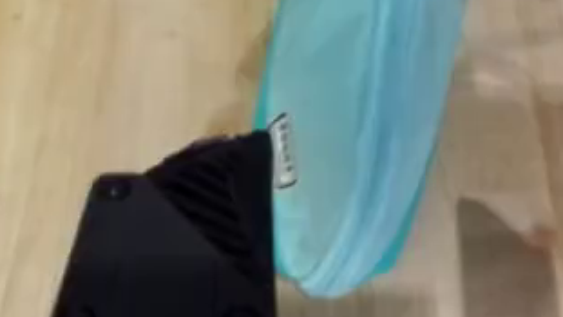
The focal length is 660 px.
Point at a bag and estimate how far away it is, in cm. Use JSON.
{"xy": [372, 8], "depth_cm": 27.0}
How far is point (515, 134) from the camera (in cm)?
33.9
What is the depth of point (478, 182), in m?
0.330
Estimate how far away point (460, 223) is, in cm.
32.2
